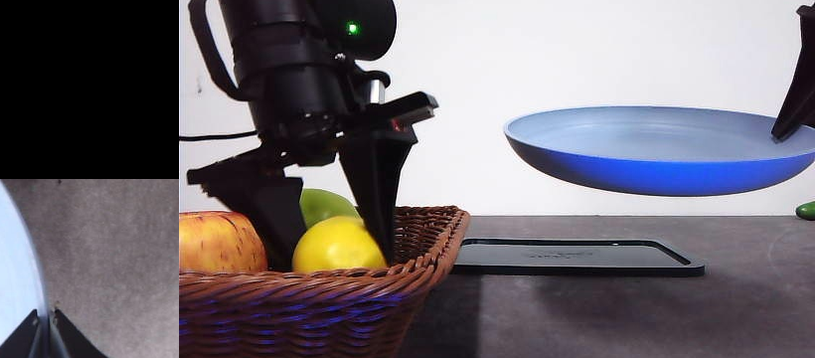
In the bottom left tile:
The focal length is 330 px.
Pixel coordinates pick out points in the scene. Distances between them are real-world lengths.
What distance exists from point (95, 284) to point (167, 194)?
0.281 feet

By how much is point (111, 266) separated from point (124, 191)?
6.0 cm

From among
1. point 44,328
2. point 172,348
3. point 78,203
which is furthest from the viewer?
point 78,203

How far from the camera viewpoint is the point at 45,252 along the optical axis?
28.0 cm

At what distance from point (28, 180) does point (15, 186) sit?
0.047 feet

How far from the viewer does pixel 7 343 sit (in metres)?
0.10

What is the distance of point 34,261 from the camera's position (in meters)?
0.12

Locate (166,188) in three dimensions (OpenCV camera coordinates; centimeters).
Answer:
(5.6, -5.9, 24.9)

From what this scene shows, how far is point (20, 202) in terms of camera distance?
0.957 feet

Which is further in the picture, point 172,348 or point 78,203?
point 78,203

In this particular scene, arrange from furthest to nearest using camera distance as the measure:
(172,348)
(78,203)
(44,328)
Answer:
(78,203), (172,348), (44,328)

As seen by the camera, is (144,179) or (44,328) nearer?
(44,328)

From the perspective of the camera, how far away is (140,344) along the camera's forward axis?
247mm

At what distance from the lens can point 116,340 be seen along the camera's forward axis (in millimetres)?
253

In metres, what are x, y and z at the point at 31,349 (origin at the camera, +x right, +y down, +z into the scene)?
(-0.017, 0.024, 0.095)

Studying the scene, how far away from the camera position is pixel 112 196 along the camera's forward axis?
26.3 centimetres

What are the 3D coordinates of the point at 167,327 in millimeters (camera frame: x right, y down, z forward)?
(54, 41, 242)

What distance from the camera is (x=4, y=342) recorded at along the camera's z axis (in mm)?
98

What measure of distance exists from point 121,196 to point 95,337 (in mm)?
111

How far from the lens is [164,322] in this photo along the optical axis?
0.796 ft

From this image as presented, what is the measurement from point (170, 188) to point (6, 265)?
148 mm
